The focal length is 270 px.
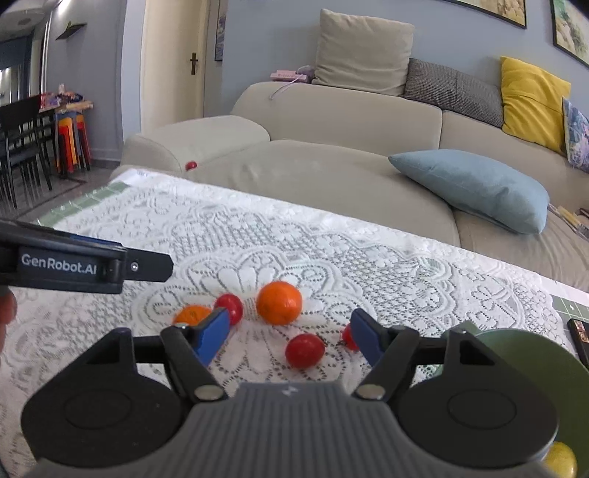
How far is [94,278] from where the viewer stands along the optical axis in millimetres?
95

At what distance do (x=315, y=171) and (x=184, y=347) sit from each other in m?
0.660

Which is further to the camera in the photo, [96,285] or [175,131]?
[175,131]

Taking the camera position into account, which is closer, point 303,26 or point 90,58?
point 303,26

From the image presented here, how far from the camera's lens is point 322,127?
1.121m

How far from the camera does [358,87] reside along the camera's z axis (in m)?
1.074

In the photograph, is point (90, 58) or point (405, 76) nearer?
point (405, 76)

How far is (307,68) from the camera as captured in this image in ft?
3.801

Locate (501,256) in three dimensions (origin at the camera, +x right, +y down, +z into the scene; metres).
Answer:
(0.429, 0.017, 0.441)

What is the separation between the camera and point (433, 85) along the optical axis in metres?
0.944

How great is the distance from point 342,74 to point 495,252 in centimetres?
103.4

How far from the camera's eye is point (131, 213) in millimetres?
451

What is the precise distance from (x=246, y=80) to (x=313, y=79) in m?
0.428

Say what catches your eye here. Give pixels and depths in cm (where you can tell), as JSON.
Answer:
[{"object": "red tomato", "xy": [304, 350], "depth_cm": 21.5}, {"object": "green bowl", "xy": [545, 371]}, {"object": "lace cloth", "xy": [331, 239]}, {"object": "sofa", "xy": [331, 173], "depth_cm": 68.6}]

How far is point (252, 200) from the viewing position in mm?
524

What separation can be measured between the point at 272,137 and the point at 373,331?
1243 mm

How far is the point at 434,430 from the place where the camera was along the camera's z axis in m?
0.041

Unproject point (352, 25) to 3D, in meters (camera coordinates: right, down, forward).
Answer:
(0.283, -1.020, 0.936)
